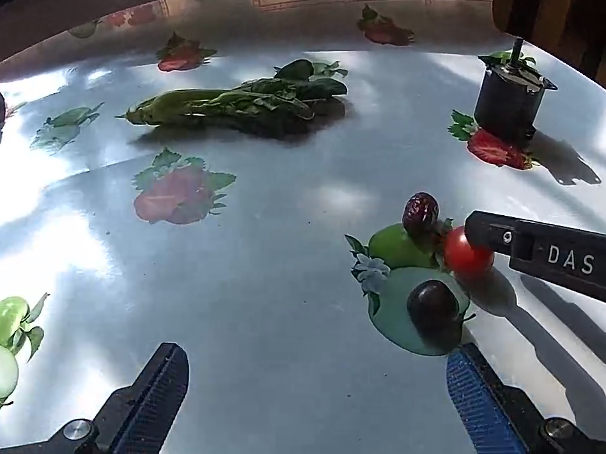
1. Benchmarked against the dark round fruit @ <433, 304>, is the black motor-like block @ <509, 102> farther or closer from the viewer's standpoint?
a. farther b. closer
a
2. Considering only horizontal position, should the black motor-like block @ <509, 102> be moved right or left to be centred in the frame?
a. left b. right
a
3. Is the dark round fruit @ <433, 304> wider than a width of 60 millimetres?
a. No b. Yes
a
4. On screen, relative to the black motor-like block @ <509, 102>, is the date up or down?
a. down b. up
a
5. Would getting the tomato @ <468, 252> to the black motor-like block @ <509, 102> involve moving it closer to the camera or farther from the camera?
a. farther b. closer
a
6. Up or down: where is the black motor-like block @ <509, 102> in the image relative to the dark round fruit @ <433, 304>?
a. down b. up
b
